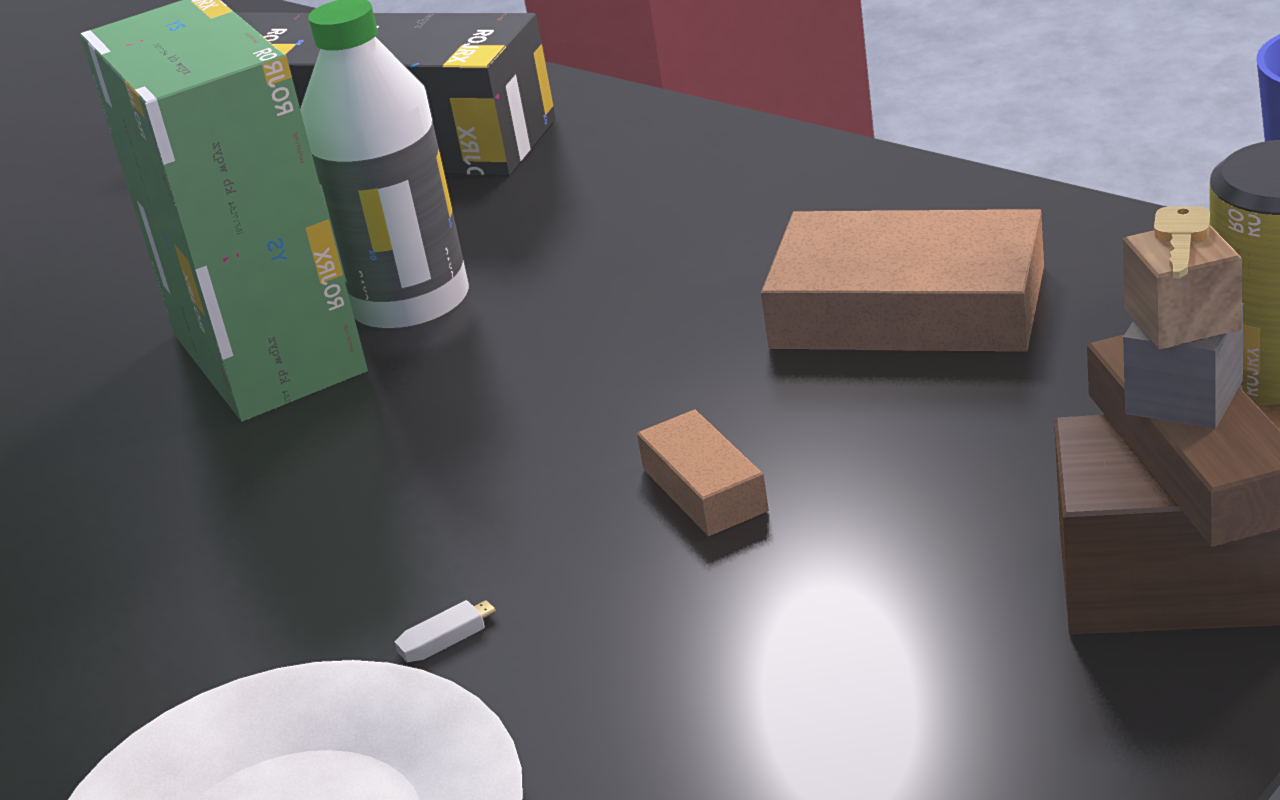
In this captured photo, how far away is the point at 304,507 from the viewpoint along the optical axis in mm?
920

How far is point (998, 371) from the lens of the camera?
928mm

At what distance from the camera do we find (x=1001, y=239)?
96.1cm

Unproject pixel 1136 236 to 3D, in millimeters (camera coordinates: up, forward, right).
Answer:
(56, 725, 171)

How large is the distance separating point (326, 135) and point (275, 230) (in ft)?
0.201

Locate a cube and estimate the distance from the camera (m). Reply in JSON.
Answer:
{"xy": [1182, 377], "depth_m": 0.726}

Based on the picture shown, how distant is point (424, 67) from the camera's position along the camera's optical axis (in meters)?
1.141

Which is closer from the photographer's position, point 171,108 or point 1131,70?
point 171,108

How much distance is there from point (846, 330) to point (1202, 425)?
0.248 metres

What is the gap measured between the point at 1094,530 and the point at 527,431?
11.48 inches

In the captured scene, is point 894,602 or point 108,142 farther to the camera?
point 108,142

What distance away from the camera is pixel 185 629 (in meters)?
0.859

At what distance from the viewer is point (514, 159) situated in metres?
1.167

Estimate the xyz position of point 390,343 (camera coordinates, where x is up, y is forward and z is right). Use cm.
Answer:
(2.8, 102.8, -12.2)

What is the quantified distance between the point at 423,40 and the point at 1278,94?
486 mm

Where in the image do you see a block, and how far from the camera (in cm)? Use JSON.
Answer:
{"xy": [1198, 458], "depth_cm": 71.8}

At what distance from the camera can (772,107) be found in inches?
102.04

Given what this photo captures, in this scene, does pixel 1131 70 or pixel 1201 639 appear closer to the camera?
pixel 1201 639

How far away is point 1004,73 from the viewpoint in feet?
10.570
